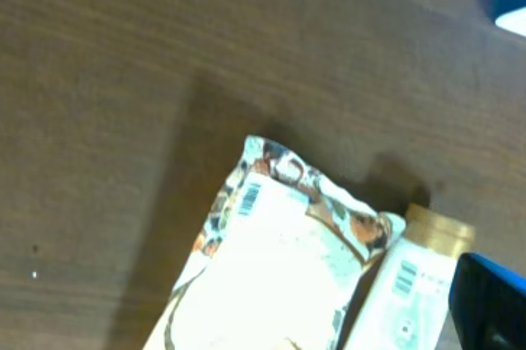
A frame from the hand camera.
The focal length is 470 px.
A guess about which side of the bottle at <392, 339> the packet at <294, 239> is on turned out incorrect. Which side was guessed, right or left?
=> Right.
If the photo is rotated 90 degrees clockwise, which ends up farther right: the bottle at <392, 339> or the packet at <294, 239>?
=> The packet.
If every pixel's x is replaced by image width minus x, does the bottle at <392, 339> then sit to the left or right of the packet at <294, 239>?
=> Left.
